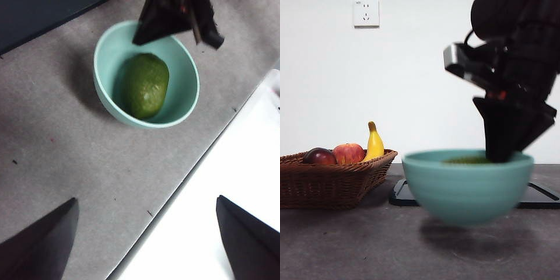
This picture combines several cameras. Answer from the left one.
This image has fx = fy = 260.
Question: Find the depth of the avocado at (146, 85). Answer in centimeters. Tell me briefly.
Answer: Measured from the camera, the avocado at (146, 85) is 30.7 cm away.

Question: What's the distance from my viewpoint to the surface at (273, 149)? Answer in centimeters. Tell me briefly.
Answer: Seen from the camera, the surface at (273, 149) lies at a depth of 42.3 cm.

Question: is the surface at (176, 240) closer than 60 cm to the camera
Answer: yes

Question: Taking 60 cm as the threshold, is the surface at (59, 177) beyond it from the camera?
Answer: no

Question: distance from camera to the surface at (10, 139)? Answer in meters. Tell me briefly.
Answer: The surface at (10, 139) is at a depth of 0.284 m.

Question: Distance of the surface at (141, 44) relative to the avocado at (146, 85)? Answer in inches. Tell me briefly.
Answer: The 3D distance between the avocado at (146, 85) and the surface at (141, 44) comes to 2.1 in.

